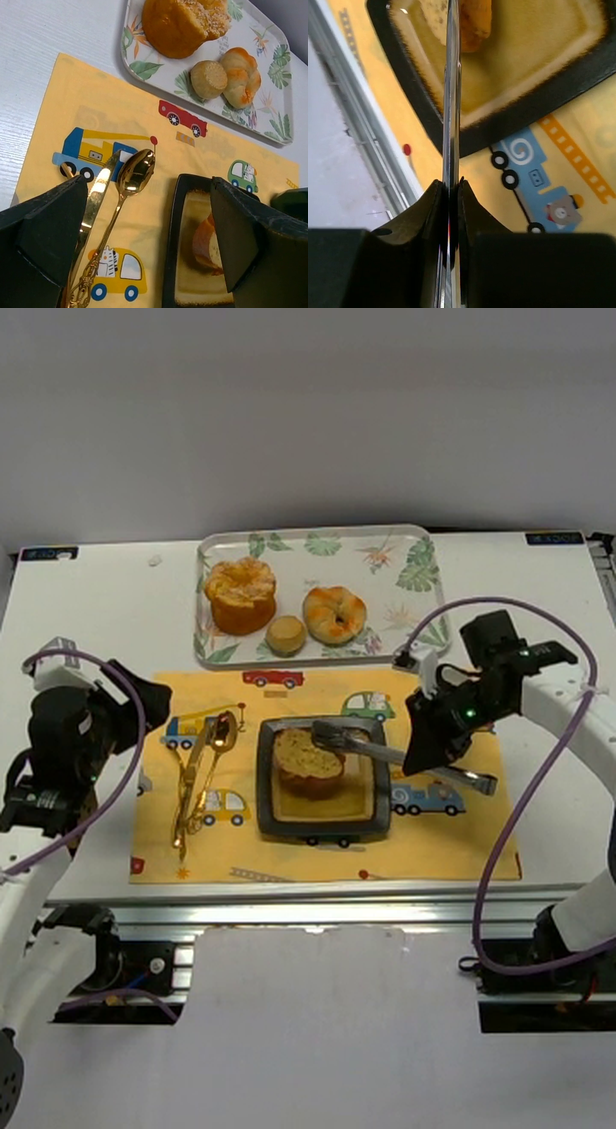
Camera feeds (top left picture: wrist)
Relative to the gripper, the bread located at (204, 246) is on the right.
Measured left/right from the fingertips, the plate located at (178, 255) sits 0.034 m right.
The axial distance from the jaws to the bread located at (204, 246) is 0.036 m.
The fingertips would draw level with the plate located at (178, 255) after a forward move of 0.030 m.
